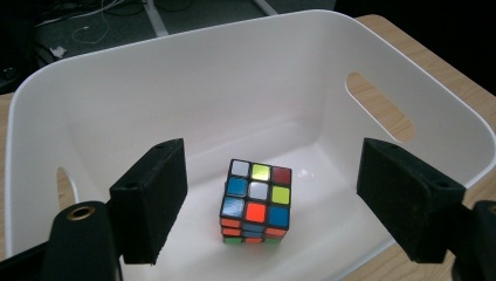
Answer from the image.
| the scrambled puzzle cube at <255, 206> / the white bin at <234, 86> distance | 11.6 centimeters |
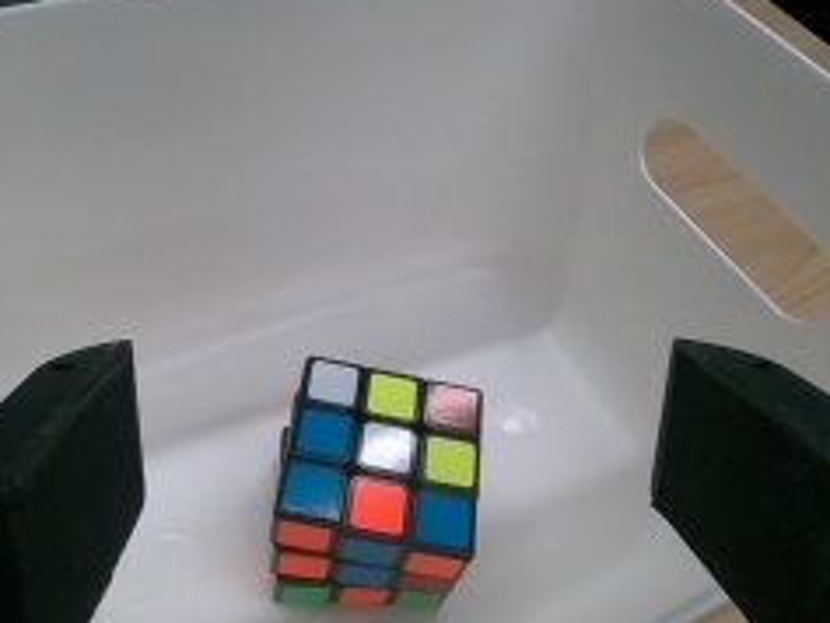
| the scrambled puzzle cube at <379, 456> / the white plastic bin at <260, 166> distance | 10.3 centimeters |
